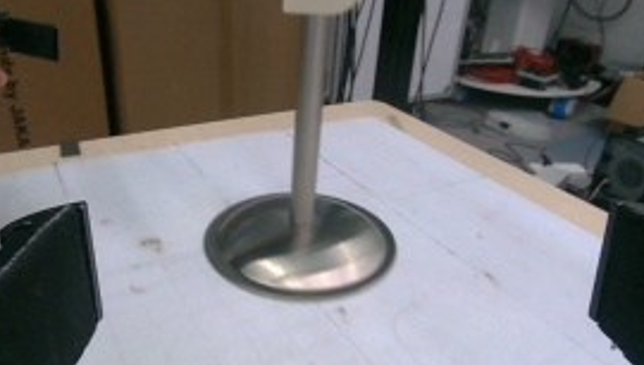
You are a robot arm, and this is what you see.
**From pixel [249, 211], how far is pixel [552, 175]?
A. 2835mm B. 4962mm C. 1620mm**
C

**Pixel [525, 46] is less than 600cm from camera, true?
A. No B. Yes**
B

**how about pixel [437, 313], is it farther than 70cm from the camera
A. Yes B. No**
B

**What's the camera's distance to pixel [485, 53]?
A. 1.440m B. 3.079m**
B

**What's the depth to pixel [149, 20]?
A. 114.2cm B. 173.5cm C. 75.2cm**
B

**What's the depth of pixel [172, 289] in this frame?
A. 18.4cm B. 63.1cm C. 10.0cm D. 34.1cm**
D

